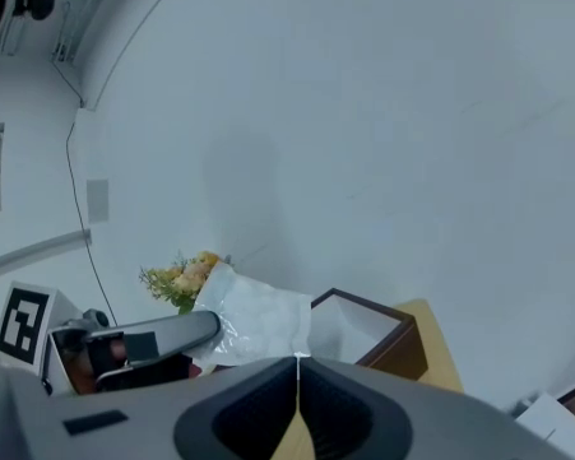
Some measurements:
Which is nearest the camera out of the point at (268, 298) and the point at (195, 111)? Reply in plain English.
Of the point at (268, 298) and the point at (195, 111), nearest the camera position is the point at (268, 298).

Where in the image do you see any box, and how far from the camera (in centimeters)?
(374, 329), 24.1 centimeters

